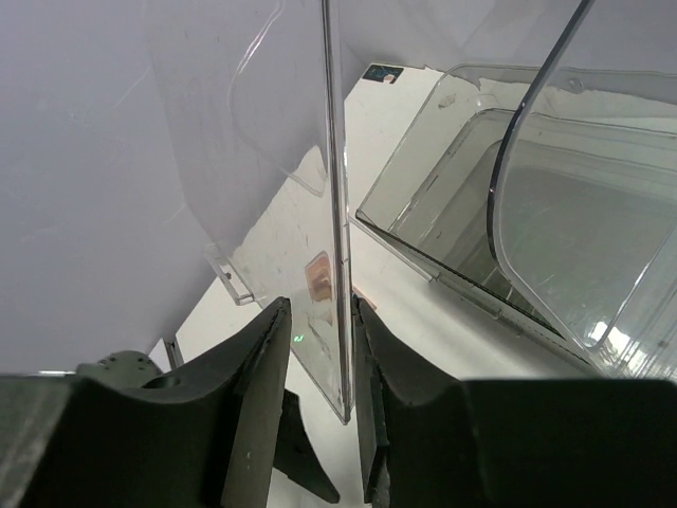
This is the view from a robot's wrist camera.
<question>Of the two, the surface at column 620, row 395 and the surface at column 264, row 409, which one is farther back?</question>
<answer>The surface at column 264, row 409.</answer>
<question>The surface at column 5, row 367 or the surface at column 24, row 455, which one's closer?</question>
<answer>The surface at column 24, row 455.</answer>
<question>How much more distant than the surface at column 332, row 460 is the surface at column 22, row 316? [centimeters] Round it.</question>
<answer>27 centimetres.</answer>
<question>What's the depth to the surface at column 28, row 156? [centimeters] Round it.</question>
<answer>66 centimetres.</answer>
<question>Next, the distance between the surface at column 5, row 367 and the surface at column 264, row 409. [centimeters] Round it.</question>
<answer>94 centimetres.</answer>
